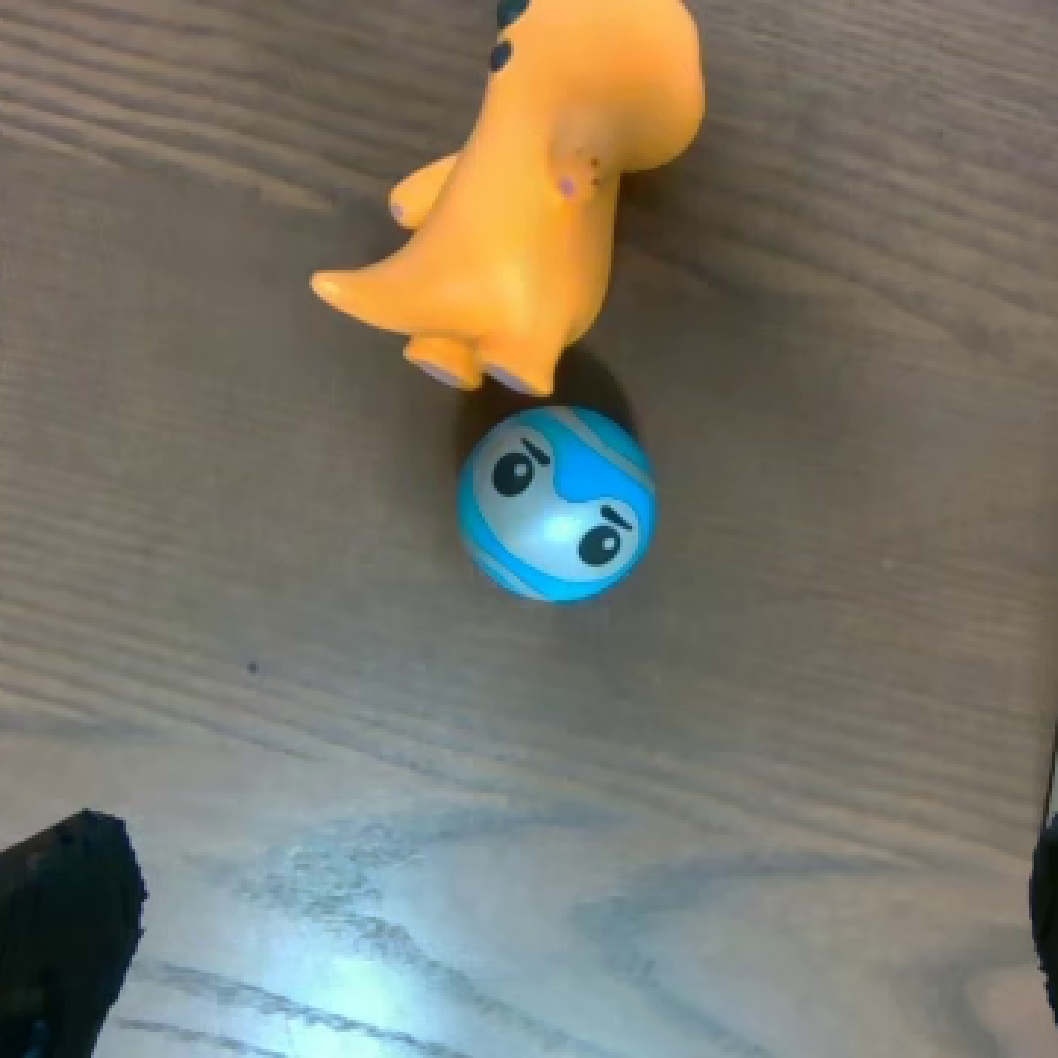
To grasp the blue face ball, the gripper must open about 55 millimetres.
